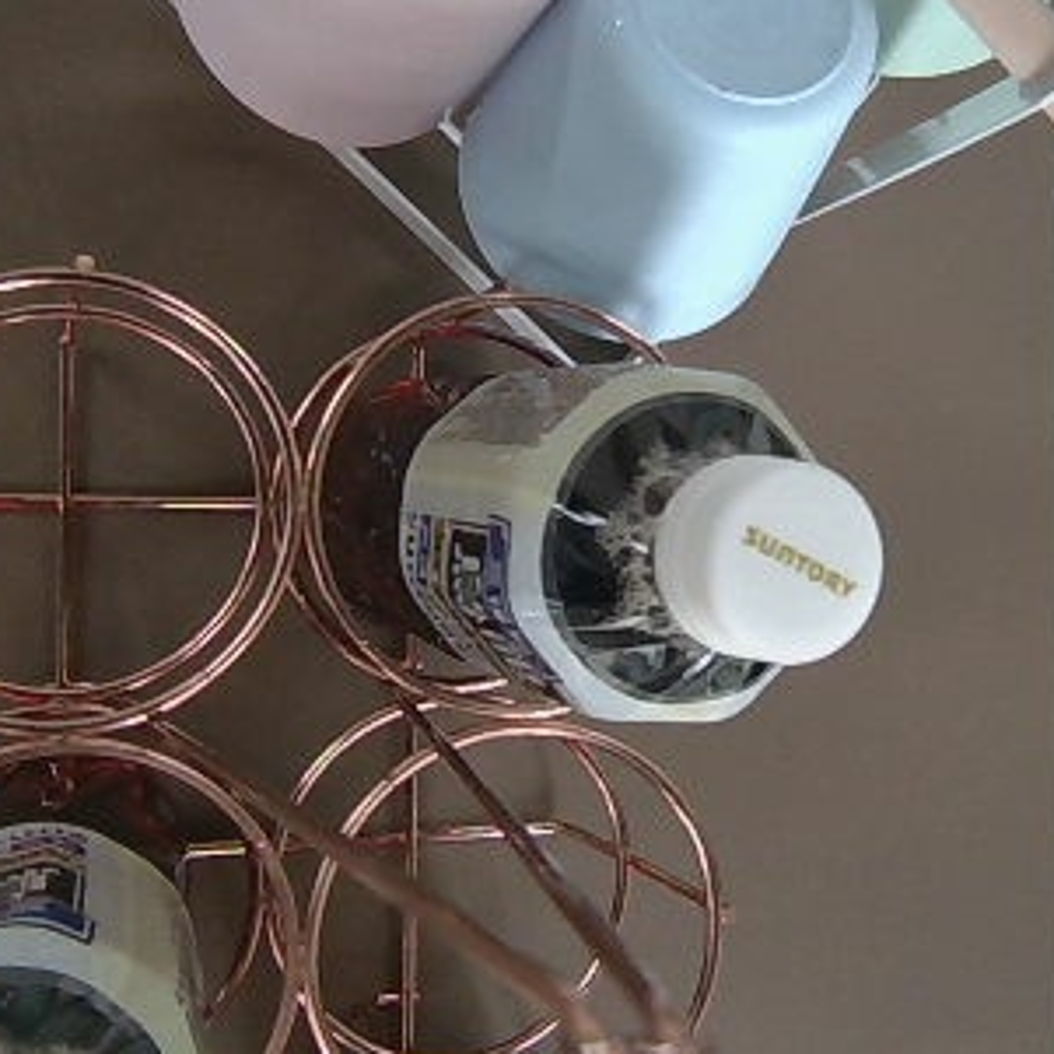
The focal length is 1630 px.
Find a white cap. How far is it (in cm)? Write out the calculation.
Location: (768, 544)
Opposite edges: (656, 560), (880, 560)
Size in the image = 880 - 656 = 224 px
True size ~ 3.3 cm
Depth = focal length * true size / size in the image = 1630 * 3.3 / 224 = 24.0 cm
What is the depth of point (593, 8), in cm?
29.7
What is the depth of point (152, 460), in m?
0.418
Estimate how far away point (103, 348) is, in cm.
41.6
